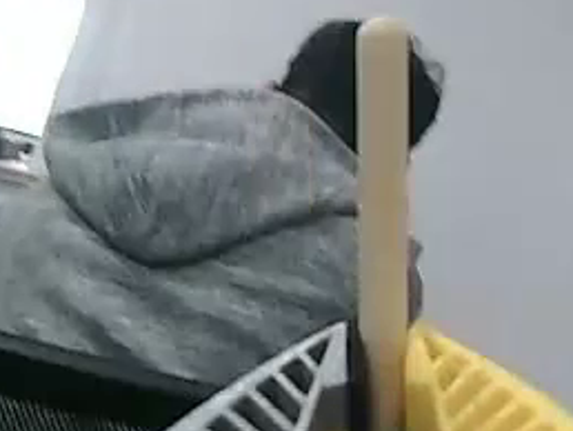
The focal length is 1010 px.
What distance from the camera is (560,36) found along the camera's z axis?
2.32 meters

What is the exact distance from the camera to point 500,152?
2321 mm

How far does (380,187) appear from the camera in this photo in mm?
132

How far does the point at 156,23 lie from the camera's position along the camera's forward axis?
245.5cm

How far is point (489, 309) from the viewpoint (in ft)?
7.51

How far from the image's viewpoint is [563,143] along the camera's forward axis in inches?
90.73

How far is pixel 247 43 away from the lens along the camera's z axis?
2.44m

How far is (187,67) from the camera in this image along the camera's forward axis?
2.44 metres
